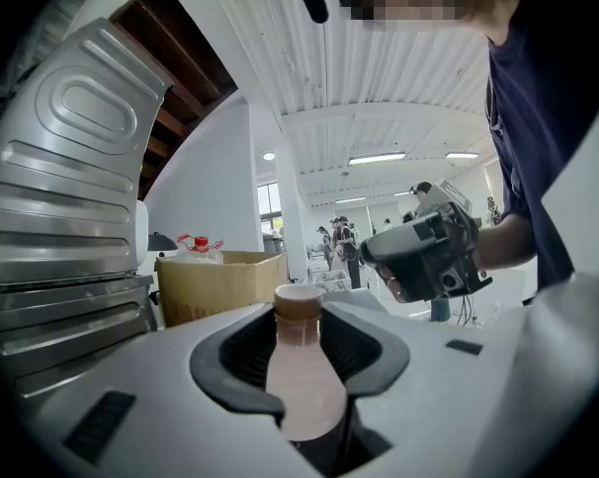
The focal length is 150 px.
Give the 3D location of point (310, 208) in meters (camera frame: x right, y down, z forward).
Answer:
(0.399, -1.057, 5.120)

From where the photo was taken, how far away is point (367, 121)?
1.899 m

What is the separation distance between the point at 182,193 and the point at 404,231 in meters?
1.755

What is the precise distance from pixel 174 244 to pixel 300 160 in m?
2.816

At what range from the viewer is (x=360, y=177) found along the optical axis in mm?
4160

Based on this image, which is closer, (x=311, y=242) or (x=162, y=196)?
(x=162, y=196)

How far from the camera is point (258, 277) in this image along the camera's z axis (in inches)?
21.30

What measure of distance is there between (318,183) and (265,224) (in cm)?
199.8

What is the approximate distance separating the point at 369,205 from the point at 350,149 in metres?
2.685

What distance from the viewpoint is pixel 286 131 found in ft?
5.953

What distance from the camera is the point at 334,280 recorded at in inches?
52.93

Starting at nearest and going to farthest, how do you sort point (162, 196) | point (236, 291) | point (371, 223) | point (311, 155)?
point (236, 291), point (162, 196), point (311, 155), point (371, 223)

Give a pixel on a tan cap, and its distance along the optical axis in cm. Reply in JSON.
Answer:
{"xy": [298, 302], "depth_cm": 9.8}

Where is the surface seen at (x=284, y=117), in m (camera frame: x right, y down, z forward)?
(-0.207, -1.673, 1.677)

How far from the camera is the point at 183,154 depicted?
1258mm

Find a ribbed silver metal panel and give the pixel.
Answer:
(60, 169)

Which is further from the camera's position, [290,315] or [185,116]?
[185,116]

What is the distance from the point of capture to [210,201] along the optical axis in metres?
1.173

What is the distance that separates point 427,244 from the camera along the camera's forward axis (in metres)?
0.128
